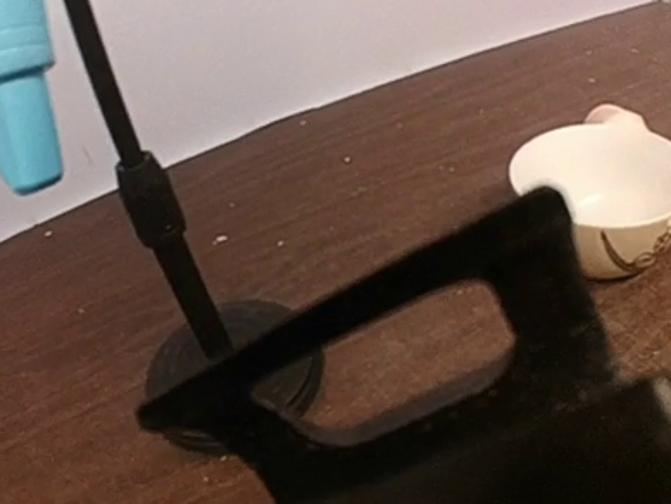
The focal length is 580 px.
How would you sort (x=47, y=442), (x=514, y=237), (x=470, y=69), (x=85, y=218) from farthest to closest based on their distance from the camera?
(x=470, y=69) → (x=85, y=218) → (x=47, y=442) → (x=514, y=237)

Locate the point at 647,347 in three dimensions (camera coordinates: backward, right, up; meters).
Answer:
(-0.286, 0.172, -0.055)

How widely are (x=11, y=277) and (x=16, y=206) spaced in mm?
117

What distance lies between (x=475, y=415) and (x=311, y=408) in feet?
0.835

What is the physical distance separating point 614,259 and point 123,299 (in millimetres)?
345

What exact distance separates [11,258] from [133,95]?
20.9cm

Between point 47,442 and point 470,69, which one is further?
point 470,69

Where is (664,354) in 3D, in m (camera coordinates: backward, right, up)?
(-0.279, 0.179, -0.058)

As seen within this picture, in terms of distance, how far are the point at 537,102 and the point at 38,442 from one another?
51.9 cm

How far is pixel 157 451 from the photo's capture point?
1.011 feet

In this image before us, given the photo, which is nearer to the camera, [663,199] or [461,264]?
[461,264]

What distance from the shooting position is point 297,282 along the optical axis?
39.9cm

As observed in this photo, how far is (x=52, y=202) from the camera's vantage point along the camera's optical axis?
58.9 centimetres

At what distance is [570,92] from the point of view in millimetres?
542

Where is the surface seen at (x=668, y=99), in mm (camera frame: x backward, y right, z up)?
(-496, 329, 151)

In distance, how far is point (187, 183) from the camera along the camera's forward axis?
1.813 ft

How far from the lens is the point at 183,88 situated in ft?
1.937

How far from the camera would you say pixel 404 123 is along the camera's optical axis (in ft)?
1.821

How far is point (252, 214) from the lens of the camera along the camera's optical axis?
18.95 inches

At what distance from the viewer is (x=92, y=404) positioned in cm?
34.6

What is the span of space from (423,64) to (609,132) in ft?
1.242

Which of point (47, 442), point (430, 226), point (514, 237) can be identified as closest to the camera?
point (514, 237)

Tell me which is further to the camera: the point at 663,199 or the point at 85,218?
the point at 85,218
